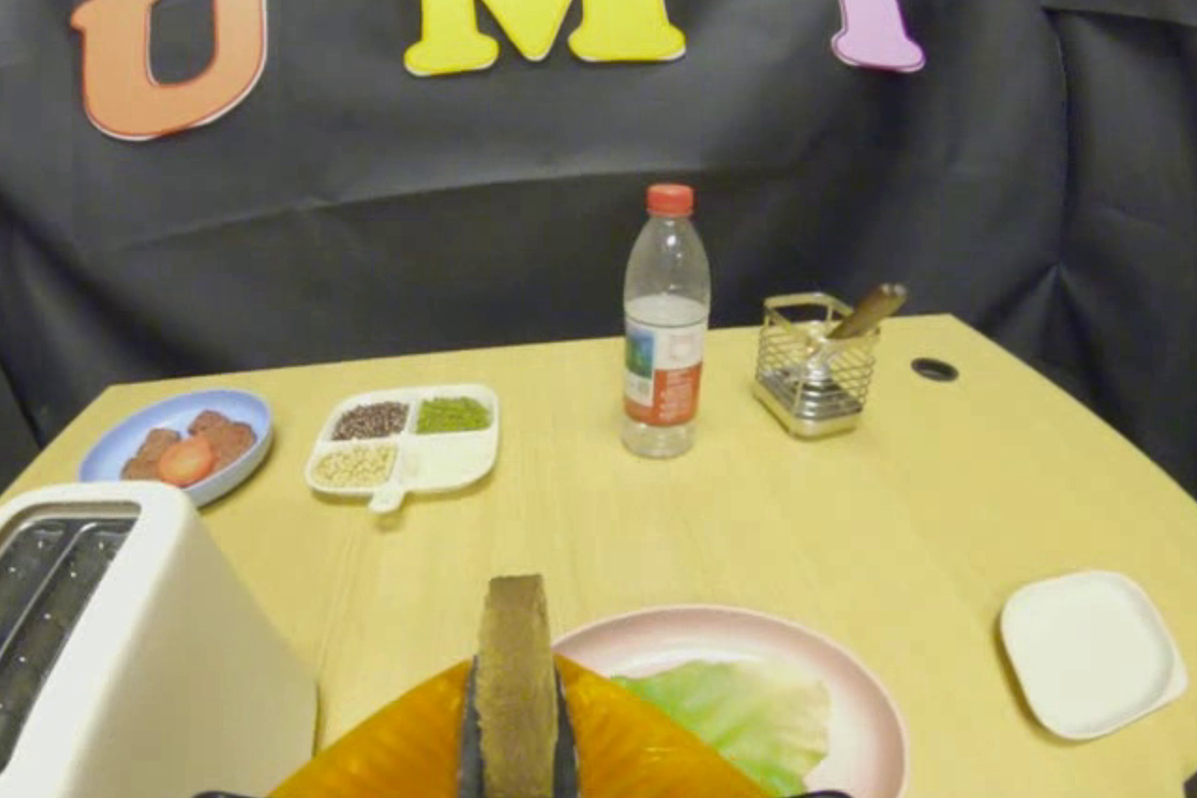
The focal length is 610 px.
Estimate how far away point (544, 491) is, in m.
0.45
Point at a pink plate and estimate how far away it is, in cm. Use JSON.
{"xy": [665, 635], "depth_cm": 29.2}
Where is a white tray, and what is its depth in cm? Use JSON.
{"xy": [441, 463], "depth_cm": 46.8}
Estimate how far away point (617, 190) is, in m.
0.72
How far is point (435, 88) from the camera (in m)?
0.64
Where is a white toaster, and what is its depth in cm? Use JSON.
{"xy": [92, 692], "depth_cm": 10.8}
